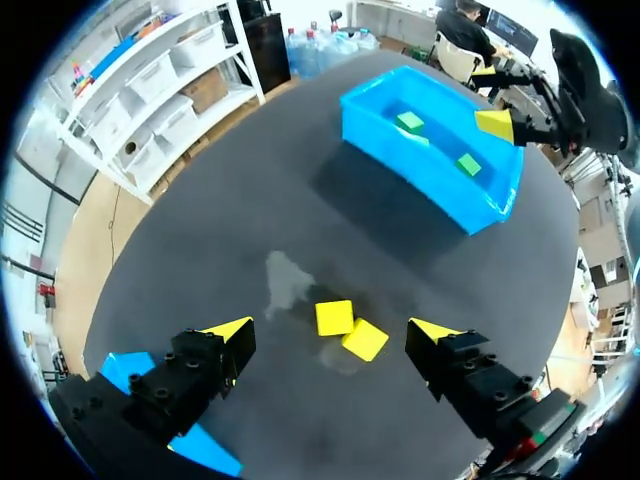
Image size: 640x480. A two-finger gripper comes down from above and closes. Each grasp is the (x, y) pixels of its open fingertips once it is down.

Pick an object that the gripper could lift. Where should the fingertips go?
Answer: [[327, 345], [364, 306]]

